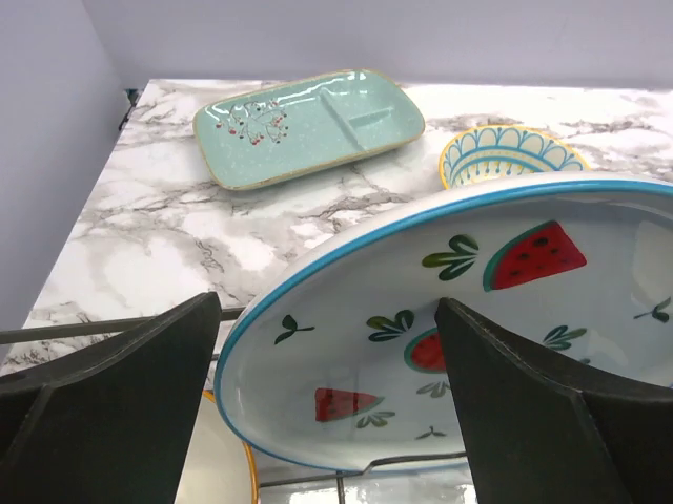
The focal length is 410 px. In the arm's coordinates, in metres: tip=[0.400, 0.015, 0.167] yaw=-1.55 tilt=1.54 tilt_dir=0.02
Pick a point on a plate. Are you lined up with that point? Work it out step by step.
Plate: at (265, 137)
Spot straight below the gripper: (327, 426)
Error right in the image ≈ -0.067 m
Error up in the image ≈ 0.280 m
Image right, in the arm's axes = (cos(yaw), sin(yaw)) = (cos(-1.55), sin(-1.55)) = (0.021, -1.000)
Image up, in the arm's axes = (-sin(yaw), cos(yaw)) = (1.000, 0.021)
Move = error right · image right + error up · image up = -0.067 · (0.021, -1.000) + 0.280 · (1.000, 0.021) = (0.279, 0.073) m
Goal = tip + move = (0.400, 0.015) + (0.279, 0.073) = (0.679, 0.088) m
Distance to move = √(0.279² + 0.073²) = 0.288 m
Lined up (within 0.02 m)? 0.288 ≥ 0.02, so no
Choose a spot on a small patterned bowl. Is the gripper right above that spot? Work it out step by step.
Small patterned bowl: at (491, 151)
Spot straight below the gripper: (327, 426)
Error right in the image ≈ 0.145 m
Error up in the image ≈ 0.224 m
Image right, in the arm's axes = (cos(yaw), sin(yaw)) = (cos(-1.55), sin(-1.55)) = (0.021, -1.000)
Image up, in the arm's axes = (-sin(yaw), cos(yaw)) = (1.000, 0.021)
Move = error right · image right + error up · image up = 0.145 · (0.021, -1.000) + 0.224 · (1.000, 0.021) = (0.227, -0.140) m
Goal = tip + move = (0.400, 0.015) + (0.227, -0.140) = (0.627, -0.125) m
Distance to move = √(0.227² + (-0.140)²) = 0.267 m
Lined up (within 0.02 m)? 0.267 ≥ 0.02, so no
